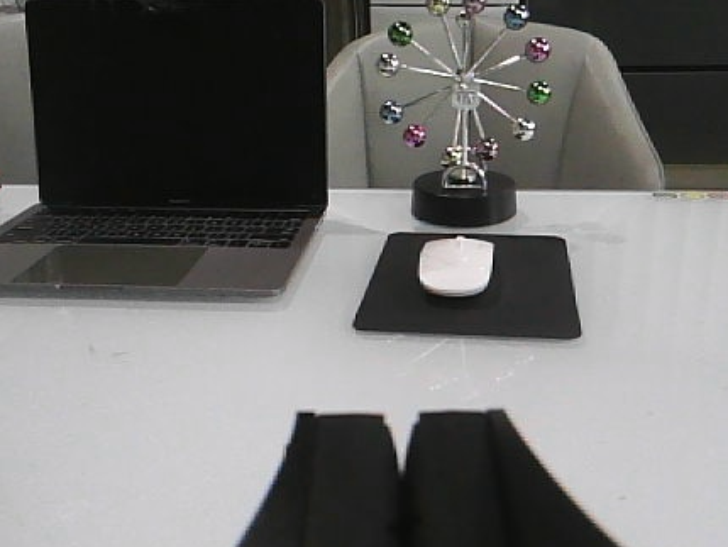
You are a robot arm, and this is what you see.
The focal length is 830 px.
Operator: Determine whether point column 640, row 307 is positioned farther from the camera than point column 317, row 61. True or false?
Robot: false
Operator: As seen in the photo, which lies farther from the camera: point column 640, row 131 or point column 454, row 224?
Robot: point column 640, row 131
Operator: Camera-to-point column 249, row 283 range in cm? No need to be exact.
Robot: 66 centimeters
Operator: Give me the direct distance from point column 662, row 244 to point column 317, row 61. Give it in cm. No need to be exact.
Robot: 36 centimeters
